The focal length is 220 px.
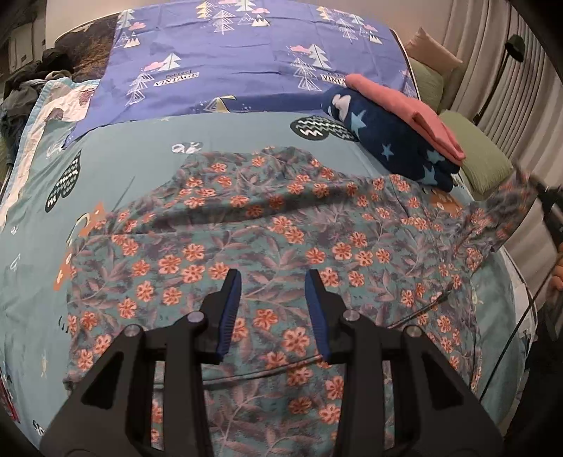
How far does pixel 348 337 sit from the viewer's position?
0.069 m

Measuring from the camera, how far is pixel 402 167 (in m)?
0.286

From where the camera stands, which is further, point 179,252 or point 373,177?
point 373,177

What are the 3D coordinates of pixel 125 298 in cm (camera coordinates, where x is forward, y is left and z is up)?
(14.7, 12.7, -6.7)

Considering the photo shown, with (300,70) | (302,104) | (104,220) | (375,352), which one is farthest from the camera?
(300,70)

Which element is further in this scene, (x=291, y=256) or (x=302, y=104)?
(x=302, y=104)

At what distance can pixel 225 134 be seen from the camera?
0.320m

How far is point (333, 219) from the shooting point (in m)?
0.224

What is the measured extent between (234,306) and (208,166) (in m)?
0.195

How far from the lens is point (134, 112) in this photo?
485 millimetres

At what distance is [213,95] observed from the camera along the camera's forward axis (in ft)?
1.717

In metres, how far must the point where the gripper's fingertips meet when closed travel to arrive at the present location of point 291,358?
0.065

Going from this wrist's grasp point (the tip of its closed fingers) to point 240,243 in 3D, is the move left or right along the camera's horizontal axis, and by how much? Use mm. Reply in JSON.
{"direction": "left", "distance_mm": 28}

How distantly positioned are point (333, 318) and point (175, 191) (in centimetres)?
20.7

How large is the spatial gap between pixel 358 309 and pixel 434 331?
94 mm

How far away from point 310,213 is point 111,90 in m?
0.884

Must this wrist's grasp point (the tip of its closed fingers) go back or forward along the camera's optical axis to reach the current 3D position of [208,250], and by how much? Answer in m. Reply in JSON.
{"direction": "forward", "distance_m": 0.056}

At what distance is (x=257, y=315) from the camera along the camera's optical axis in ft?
0.505

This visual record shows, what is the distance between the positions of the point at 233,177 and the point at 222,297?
0.181 metres

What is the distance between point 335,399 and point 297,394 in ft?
0.099

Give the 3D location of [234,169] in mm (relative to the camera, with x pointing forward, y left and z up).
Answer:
(257, 46, 64)

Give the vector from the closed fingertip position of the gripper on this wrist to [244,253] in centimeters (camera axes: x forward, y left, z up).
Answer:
(5.8, 2.4, 0.7)

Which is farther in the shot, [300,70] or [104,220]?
[300,70]

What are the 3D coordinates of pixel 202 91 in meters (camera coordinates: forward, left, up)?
(0.529, 0.202, 0.381)

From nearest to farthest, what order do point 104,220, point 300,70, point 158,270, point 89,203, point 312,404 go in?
point 312,404
point 158,270
point 104,220
point 89,203
point 300,70

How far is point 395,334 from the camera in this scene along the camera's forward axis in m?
0.068

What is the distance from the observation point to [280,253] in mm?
193
